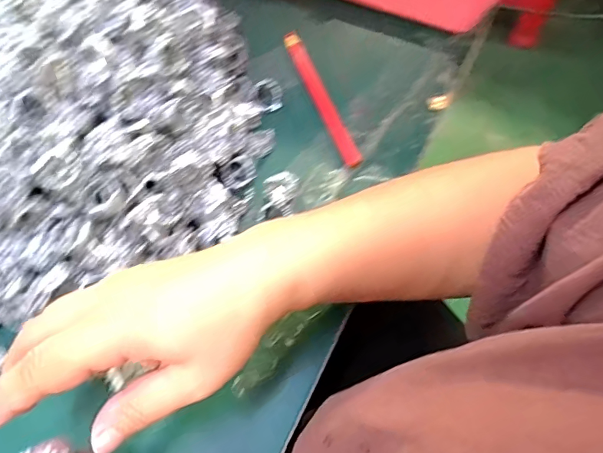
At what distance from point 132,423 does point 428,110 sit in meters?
0.32

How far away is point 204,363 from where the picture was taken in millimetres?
192

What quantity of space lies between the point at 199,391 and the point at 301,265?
7.3 cm

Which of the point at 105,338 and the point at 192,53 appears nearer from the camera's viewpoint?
the point at 105,338

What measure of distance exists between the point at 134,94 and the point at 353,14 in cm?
22.3

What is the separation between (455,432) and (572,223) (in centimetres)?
11.8

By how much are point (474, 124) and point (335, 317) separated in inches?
44.07

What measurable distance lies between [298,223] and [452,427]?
0.12 metres

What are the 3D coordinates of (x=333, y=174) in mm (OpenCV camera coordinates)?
(24, -39, 355)

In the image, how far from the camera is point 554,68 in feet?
4.78

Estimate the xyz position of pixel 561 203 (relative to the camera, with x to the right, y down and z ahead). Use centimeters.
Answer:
(12.7, -1.1, 23.2)

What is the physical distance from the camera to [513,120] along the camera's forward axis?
149.3 cm

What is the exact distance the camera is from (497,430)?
172 mm

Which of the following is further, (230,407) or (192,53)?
(192,53)

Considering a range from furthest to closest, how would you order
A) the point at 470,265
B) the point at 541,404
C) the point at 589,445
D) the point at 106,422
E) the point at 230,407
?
the point at 230,407 > the point at 470,265 > the point at 106,422 > the point at 541,404 > the point at 589,445

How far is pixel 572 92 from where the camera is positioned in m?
1.48

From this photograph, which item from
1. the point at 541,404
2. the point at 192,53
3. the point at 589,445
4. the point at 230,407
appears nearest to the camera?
the point at 589,445

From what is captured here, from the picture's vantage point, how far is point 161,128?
0.31m

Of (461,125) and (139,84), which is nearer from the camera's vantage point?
(139,84)

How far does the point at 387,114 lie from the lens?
381 millimetres

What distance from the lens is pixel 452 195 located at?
0.26 metres

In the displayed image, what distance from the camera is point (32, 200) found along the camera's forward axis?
27.5 cm

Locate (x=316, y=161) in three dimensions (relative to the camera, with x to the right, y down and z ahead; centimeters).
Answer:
(1.1, -5.1, 36.1)
